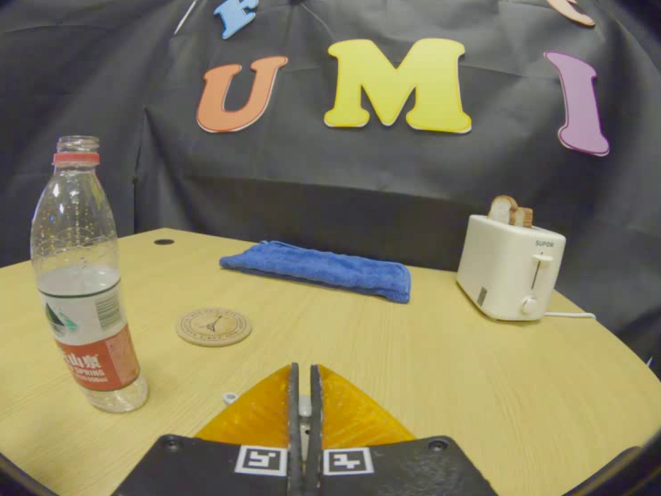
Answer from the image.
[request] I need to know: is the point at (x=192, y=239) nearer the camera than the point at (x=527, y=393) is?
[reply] no
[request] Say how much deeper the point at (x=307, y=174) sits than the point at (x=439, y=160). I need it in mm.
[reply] 111 mm
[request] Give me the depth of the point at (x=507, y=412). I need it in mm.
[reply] 188 mm
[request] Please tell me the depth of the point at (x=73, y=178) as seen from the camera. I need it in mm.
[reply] 114 mm
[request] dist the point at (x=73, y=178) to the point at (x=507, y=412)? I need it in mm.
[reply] 401 mm
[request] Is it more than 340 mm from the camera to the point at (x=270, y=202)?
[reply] yes
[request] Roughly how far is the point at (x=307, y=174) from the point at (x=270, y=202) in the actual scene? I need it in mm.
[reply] 130 mm
